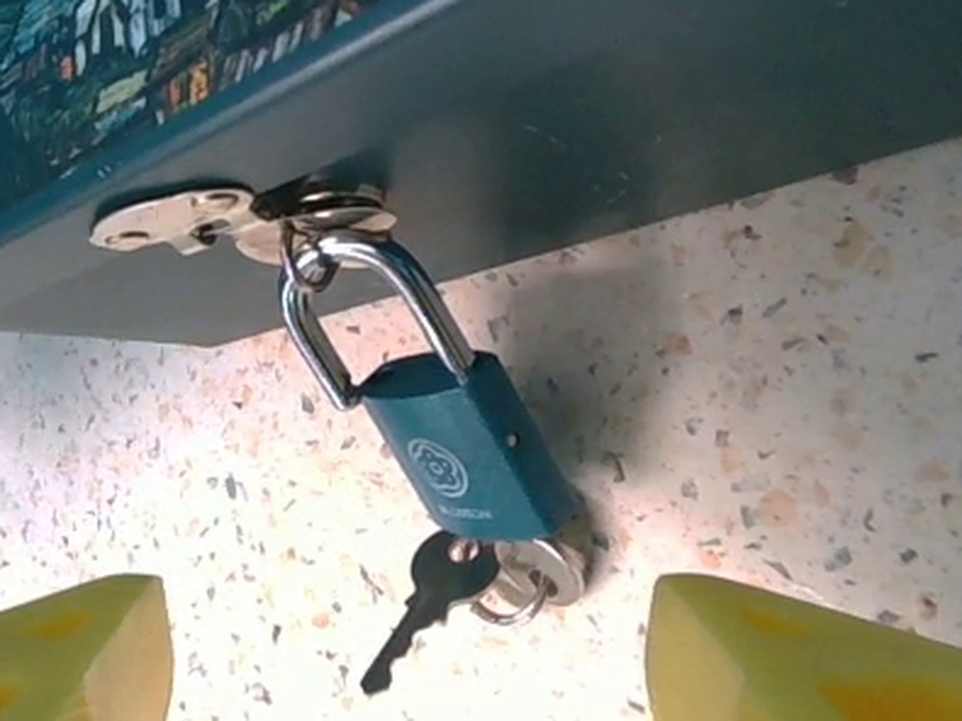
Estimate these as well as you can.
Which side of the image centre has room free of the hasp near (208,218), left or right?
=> right
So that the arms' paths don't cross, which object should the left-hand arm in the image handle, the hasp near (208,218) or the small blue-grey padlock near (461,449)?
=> the hasp
